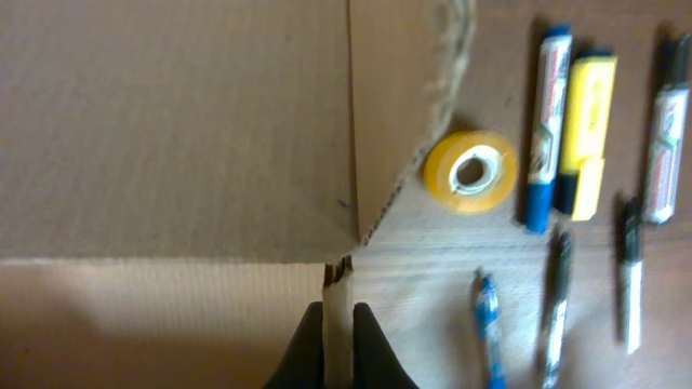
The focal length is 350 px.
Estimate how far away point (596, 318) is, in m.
0.295
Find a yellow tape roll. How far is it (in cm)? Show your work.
Position in the image: (471, 198)
Endpoints: (424, 177), (517, 168)
Span in pixels = sqrt((517 - 424)^2 + (177 - 168)^2) = 93 px
True span: about 6.3 cm
Depth = focal length * true span / span in pixels = 350 * 6.3 / 93 = 23.7 cm
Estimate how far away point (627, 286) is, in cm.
28.5
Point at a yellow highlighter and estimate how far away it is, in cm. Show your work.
Position in the image: (591, 77)
Endpoints: (574, 219), (596, 51)
Span in pixels = sqrt((596 - 574)^2 + (219 - 51)^2) = 169 px
True span: about 11.6 cm
Depth = focal length * true span / span in pixels = 350 * 11.6 / 169 = 24.0 cm
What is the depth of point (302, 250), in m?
0.140
